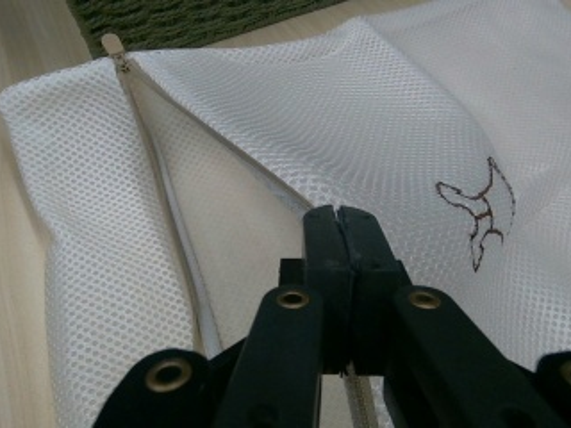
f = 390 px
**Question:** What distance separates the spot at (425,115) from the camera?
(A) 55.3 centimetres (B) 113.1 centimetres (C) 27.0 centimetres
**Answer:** C

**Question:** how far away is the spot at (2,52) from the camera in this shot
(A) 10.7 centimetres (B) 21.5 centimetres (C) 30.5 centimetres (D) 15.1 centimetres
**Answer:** C

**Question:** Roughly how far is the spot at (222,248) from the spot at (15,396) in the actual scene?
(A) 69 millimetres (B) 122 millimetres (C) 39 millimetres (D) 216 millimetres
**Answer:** B

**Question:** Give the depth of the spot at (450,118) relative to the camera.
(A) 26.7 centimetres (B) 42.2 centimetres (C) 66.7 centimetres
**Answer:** A

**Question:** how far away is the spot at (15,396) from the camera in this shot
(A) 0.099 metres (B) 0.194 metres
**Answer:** B

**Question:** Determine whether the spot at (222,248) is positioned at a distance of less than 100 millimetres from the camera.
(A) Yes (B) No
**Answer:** B

